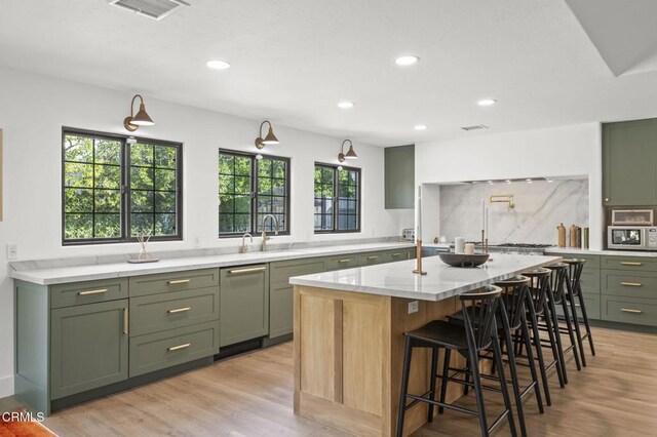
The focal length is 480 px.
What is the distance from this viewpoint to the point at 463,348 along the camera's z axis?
2520 millimetres

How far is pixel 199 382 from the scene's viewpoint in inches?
151

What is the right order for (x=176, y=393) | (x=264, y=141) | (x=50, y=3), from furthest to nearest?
(x=264, y=141) → (x=176, y=393) → (x=50, y=3)

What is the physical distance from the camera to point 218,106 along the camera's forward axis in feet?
15.8

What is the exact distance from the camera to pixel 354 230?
709cm

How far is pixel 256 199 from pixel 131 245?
1.63m

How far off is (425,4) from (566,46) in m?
1.19

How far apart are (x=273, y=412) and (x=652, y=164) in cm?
493

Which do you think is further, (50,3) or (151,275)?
(151,275)

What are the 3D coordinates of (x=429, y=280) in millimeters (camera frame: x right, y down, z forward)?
(631, 387, 2969)

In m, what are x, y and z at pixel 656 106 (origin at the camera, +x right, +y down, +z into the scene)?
(3.29, -1.13, 4.77)

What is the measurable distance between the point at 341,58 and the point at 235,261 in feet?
6.82

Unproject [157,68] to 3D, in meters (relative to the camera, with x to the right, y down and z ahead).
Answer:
(-1.28, -1.13, 3.57)

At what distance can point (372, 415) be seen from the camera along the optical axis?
9.18 ft

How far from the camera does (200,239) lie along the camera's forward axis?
16.0ft

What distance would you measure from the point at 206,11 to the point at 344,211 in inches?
181

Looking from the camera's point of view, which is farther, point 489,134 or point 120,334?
point 489,134

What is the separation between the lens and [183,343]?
158 inches

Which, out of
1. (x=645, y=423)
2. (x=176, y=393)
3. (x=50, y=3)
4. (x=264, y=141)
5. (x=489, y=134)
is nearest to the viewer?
(x=50, y=3)

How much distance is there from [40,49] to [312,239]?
376 centimetres

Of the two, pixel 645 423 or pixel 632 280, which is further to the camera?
pixel 632 280

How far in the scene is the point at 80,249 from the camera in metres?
3.95

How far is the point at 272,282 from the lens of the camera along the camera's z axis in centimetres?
481
